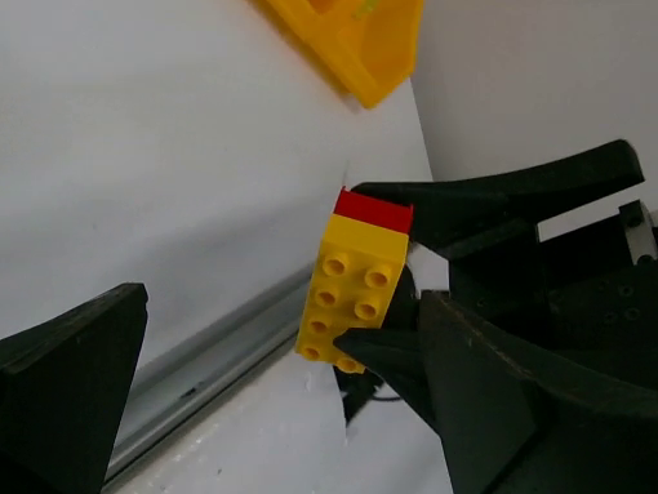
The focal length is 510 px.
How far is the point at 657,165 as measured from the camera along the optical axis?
2.153ft

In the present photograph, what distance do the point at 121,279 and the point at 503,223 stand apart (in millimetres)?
265

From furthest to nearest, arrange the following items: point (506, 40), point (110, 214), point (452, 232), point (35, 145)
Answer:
point (506, 40) > point (110, 214) > point (35, 145) > point (452, 232)

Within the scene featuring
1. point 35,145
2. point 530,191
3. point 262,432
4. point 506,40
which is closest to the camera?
point 530,191

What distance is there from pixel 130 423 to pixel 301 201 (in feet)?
0.89

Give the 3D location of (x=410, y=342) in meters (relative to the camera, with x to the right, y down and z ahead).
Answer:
(0.031, 0.036, 0.193)

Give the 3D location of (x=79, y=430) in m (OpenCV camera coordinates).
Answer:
(-0.053, 0.039, 0.105)

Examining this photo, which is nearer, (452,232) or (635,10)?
(452,232)

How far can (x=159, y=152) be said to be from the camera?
1.298ft

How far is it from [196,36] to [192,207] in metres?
0.15

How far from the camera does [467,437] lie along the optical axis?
10.6 centimetres

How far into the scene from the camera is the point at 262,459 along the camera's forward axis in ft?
1.51

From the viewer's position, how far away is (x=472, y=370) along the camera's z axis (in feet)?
0.34

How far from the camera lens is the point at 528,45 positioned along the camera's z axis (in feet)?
2.27

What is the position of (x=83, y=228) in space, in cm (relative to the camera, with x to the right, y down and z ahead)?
(-17.1, -1.3, 34.2)

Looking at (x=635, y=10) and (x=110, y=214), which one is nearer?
(x=110, y=214)

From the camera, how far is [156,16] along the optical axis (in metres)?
0.40

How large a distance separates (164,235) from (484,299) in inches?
9.99

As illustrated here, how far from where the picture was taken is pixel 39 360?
3.46 inches

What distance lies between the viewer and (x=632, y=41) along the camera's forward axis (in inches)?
24.69

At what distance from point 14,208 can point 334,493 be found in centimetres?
42.9

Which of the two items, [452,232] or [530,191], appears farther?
[452,232]

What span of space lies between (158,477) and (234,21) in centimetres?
40.2
